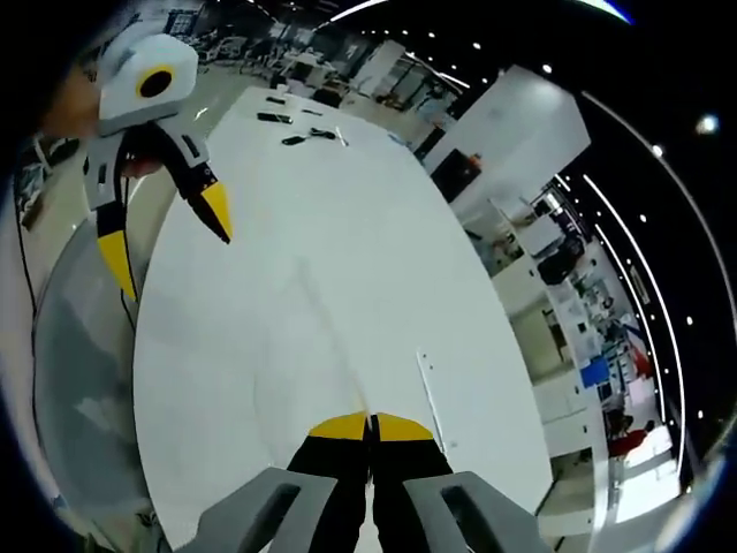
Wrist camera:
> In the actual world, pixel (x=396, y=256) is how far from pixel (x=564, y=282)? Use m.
Approx. 2.248 metres.
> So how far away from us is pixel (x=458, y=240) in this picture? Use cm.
Approx. 105.9 centimetres.
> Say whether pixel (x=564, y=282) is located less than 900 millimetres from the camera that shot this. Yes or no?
No.
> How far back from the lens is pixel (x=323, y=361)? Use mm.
Approx. 428 millimetres.
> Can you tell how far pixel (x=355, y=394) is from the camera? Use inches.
Approx. 16.8 inches.
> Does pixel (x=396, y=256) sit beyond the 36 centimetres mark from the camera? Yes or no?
Yes.
